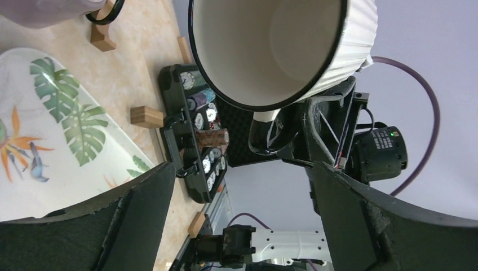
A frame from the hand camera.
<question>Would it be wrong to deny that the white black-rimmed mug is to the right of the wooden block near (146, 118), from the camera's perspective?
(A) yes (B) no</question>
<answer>(A)</answer>
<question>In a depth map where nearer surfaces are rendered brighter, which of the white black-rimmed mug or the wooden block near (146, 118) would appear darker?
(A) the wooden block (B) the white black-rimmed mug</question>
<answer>(A)</answer>
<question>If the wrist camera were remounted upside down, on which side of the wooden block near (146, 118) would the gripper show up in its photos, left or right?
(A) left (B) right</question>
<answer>(A)</answer>
